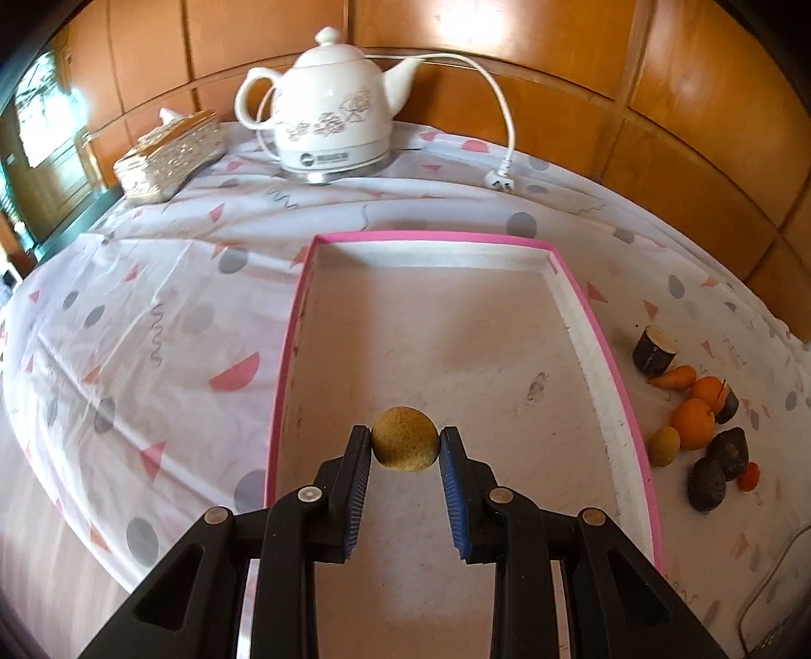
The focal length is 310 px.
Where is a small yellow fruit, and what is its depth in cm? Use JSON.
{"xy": [663, 447], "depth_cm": 14.7}
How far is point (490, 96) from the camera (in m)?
0.303
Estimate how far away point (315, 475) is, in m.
0.146
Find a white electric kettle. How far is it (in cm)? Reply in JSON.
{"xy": [336, 106], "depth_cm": 24.6}
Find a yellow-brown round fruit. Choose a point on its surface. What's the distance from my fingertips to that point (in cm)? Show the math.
Where the fingertips would meet: pixel (402, 434), depth ≈ 13.1 cm
Yellow-brown round fruit: pixel (404, 435), depth ≈ 10.5 cm
Ahead = object depth - fingertip depth = 10.5 - 13.1 = -2.6 cm
Right of the fingertips ≈ 0.1 cm
Down from the fingertips ≈ -0.6 cm
Distance = sqrt(ahead^2 + right^2 + down^2) = sqrt((-2.6)^2 + 0.1^2 + (-0.6)^2) = 2.7 cm
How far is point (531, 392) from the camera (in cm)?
17.8
